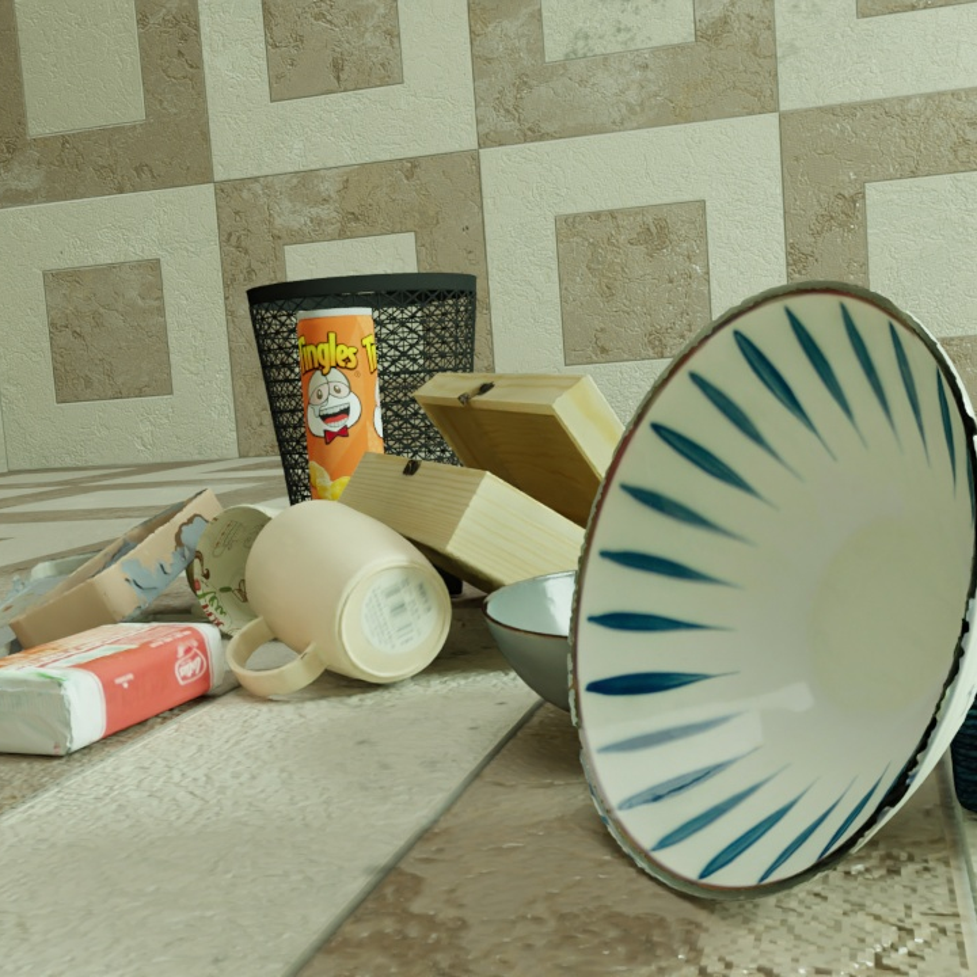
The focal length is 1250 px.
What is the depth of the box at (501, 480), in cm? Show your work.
Edge pixels: (345, 487), (600, 486)
Physical size ≈ 14.8 cm
Size in pixels = √((600 - 345)² + (487 - 486)²) = 255 px
Distance from the camera = focal length × physical size / size in pixels = 1250 × 14.8 / 255 = 72.5 cm
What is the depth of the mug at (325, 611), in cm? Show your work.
Edge pixels: (232, 637), (447, 637)
Physical size ≈ 10.9 cm
Size in pixels = 447 - 232 = 215 px
Distance from the camera = focal length × physical size / size in pixels = 1250 × 10.9 / 215 = 63.4 cm
